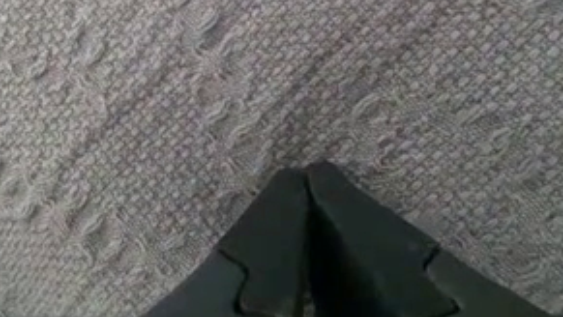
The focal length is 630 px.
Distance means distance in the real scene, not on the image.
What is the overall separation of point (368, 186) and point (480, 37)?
0.030 metres

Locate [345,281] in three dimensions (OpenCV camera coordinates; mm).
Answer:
(8, 15, 82)

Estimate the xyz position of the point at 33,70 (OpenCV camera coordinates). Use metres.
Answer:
(-0.046, -0.016, 0.114)

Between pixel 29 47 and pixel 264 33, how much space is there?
4.5 centimetres

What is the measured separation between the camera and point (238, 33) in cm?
10.5

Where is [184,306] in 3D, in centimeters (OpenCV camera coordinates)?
(-0.9, 1.4, 6.2)

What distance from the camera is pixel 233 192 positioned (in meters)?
0.111

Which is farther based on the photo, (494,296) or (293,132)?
(293,132)

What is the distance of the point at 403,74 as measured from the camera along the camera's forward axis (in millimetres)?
101

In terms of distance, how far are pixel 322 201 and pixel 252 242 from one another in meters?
0.018

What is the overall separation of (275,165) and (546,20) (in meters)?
0.049

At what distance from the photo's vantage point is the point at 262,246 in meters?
0.076

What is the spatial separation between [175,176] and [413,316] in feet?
0.199

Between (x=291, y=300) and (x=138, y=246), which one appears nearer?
(x=291, y=300)

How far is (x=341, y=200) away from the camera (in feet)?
0.301

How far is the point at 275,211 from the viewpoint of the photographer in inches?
3.41

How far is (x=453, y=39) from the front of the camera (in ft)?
0.320

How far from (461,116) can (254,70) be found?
0.113ft

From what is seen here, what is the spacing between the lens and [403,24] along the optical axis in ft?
0.324

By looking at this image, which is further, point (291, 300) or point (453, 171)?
point (453, 171)

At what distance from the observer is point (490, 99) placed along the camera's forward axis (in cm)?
9.8
